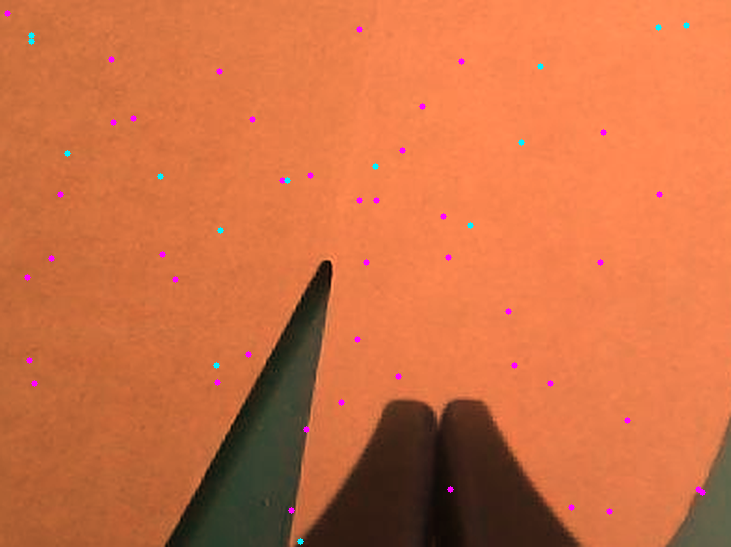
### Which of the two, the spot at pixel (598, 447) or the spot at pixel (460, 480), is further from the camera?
The spot at pixel (598, 447).

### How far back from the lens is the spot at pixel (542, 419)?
19.1 centimeters.

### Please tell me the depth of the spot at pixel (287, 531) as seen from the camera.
19.5 centimeters.

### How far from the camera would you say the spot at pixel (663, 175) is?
20.8 centimeters.

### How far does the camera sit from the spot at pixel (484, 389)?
19.4 centimeters.

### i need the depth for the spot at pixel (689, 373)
19.3 centimeters.

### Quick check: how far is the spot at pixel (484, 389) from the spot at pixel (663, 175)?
6.5 centimeters.

